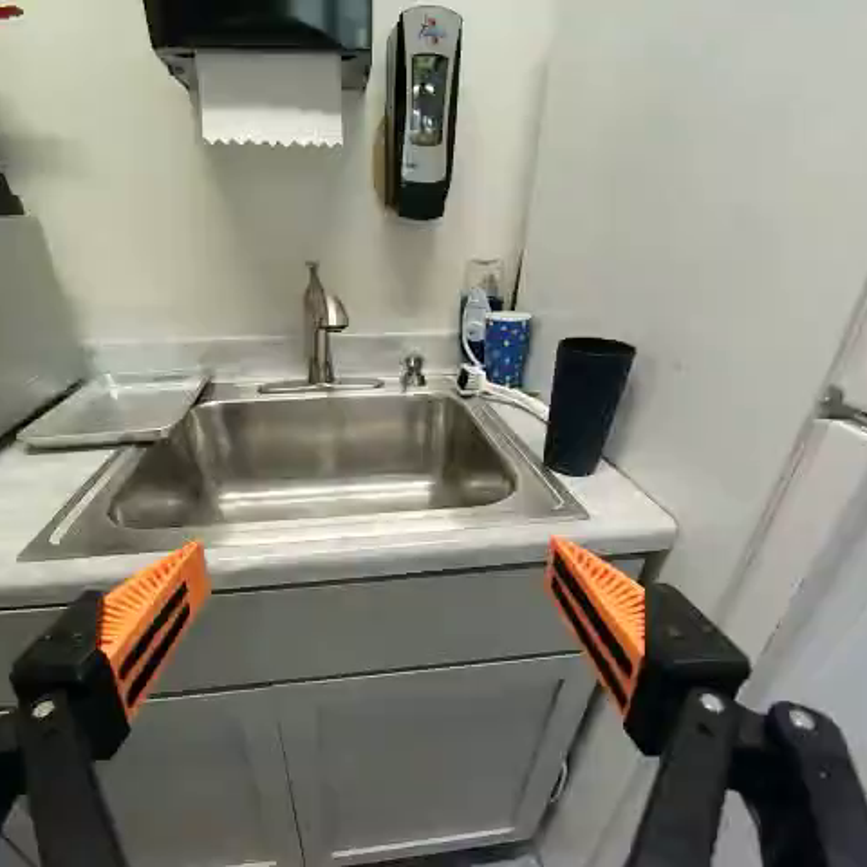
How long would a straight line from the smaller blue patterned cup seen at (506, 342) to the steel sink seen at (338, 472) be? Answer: Roughly 42.5 cm.
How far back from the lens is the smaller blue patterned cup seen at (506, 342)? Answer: Roughly 82.5 cm.
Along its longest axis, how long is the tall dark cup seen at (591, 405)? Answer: Roughly 18.3 cm.
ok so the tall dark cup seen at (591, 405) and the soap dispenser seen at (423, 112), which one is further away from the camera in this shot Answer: The soap dispenser.
